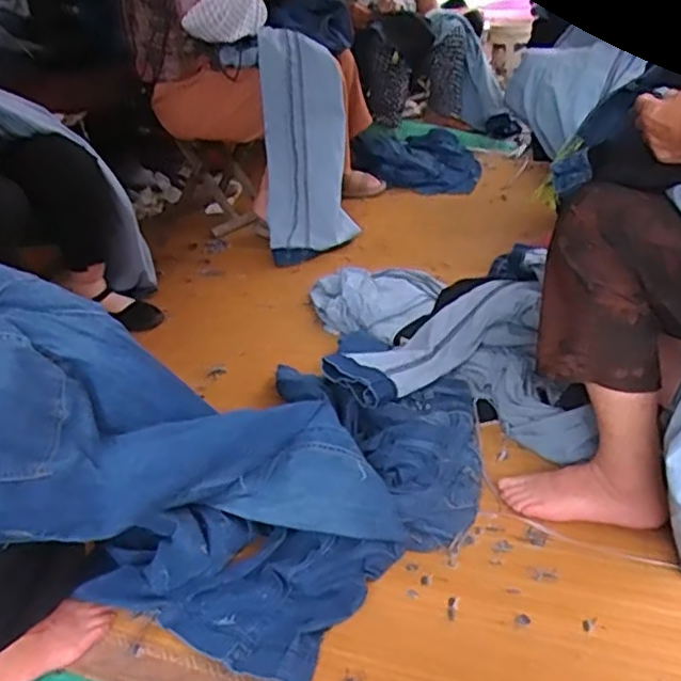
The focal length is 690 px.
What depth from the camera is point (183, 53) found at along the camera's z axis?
1.656 metres

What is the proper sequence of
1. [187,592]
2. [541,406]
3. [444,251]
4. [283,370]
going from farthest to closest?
[444,251], [283,370], [541,406], [187,592]

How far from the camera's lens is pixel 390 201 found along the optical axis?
2.023 metres

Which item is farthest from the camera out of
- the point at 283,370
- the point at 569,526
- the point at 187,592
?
the point at 283,370

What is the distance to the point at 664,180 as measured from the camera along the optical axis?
2.627ft

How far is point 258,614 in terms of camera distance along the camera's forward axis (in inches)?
33.18

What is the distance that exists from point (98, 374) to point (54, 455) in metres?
0.098

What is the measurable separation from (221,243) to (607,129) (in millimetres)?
1082

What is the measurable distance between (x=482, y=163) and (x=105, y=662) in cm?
179.5

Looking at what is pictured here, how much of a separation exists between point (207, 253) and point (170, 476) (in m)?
1.129

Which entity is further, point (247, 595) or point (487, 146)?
point (487, 146)

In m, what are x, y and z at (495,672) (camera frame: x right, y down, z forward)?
(0.175, 0.375, 0.781)

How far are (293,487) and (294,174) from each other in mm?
1058

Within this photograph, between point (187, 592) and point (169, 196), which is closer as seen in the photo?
point (187, 592)

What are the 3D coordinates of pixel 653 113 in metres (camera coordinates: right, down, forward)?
(0.344, -0.249, 0.761)

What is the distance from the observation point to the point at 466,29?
234.6 centimetres

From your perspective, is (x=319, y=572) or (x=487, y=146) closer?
(x=319, y=572)

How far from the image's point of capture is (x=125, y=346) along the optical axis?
75.9 cm

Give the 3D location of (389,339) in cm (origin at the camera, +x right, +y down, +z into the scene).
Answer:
(9.2, -0.1, 131.0)

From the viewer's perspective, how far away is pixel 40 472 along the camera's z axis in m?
0.667

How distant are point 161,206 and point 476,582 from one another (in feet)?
5.286

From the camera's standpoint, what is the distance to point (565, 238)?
847 mm

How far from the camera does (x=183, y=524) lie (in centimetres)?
80.0
